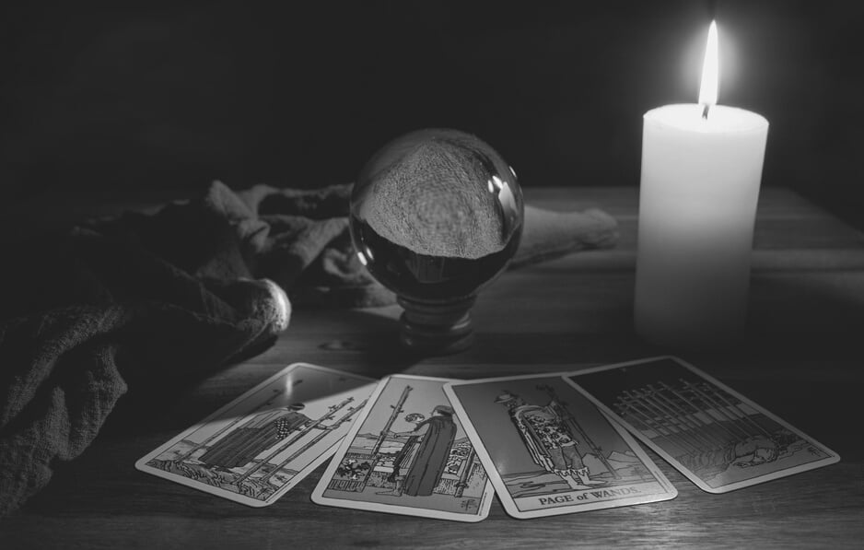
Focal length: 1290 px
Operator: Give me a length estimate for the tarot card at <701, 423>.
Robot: ~0.114 m
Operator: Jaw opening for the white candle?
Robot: ~0.050 m
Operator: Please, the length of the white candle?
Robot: ~0.147 m
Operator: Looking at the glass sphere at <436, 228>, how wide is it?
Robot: ~0.075 m
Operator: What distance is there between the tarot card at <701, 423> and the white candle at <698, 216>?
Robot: ~0.100 m
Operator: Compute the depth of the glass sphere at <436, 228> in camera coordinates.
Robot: ~0.562 m
